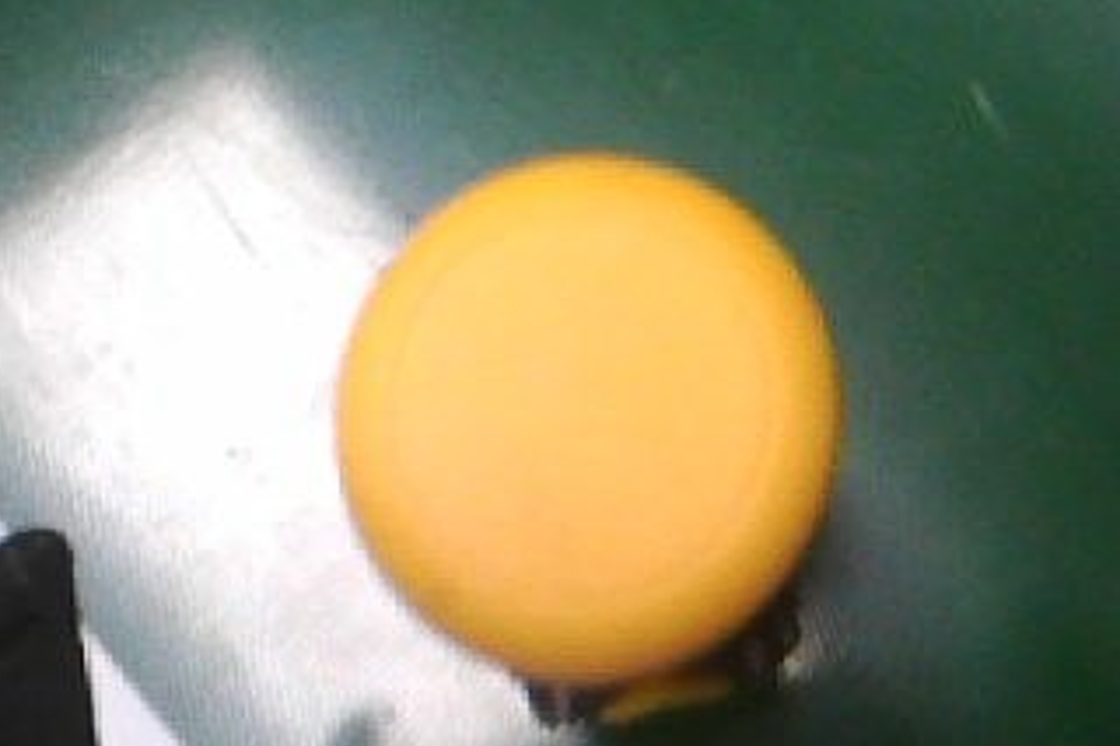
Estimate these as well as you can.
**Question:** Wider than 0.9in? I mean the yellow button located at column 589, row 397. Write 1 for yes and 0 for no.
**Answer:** 1

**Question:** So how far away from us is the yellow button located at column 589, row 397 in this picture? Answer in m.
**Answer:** 0.137m

